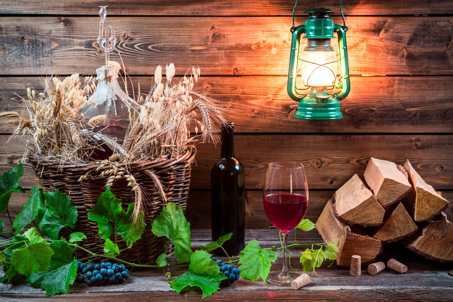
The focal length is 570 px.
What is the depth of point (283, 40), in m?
1.38
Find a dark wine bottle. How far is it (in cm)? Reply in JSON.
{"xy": [228, 195], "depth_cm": 123.6}
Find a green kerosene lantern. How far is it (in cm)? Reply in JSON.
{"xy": [318, 66], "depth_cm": 128.7}
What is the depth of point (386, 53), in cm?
139.1
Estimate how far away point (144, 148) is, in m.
1.14
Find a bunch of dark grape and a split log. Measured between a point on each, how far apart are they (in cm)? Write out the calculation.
Bunch of dark grape: at (101, 273), depth ≈ 110.6 cm
Split log: at (346, 239), depth ≈ 118.5 cm
Gap across the image ≈ 50.0 cm
Depth gap = 118.5 - 110.6 = 7.9 cm
Straight-line distance = √(gap across the image² + depth gap²) = √(50.0² + 7.9²) = 50.6 cm
